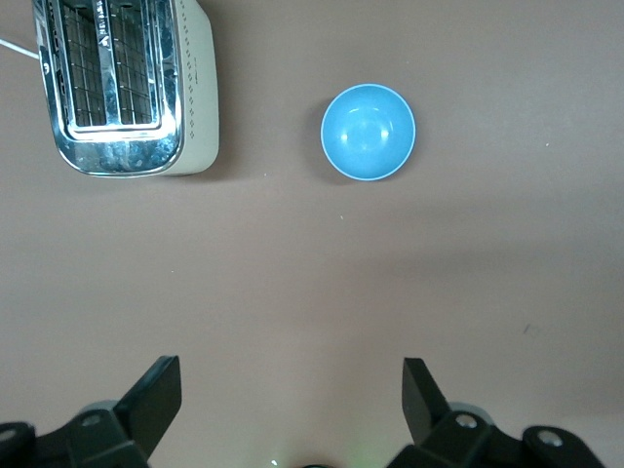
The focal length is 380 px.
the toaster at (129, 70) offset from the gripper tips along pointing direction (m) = 0.292
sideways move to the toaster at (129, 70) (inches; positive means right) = -8.1
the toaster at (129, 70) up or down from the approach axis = up
